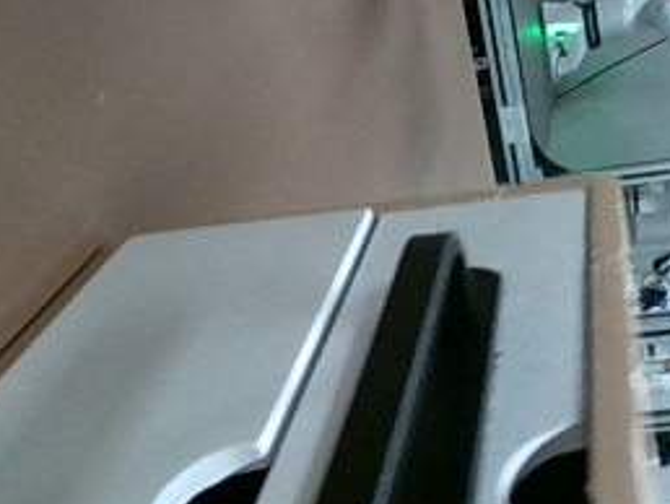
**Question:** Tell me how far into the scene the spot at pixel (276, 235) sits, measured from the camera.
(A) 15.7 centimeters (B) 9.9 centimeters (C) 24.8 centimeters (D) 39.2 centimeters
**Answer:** (D)

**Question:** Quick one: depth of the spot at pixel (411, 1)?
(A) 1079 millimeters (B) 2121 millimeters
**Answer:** (A)

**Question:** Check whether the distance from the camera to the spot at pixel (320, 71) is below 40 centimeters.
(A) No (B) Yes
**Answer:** (A)

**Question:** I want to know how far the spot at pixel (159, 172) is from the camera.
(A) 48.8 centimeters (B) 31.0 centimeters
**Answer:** (A)

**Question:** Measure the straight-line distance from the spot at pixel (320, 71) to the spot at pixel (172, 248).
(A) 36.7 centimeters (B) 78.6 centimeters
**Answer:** (A)

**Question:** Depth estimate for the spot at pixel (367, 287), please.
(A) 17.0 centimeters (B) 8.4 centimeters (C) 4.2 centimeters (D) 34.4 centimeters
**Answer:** (D)

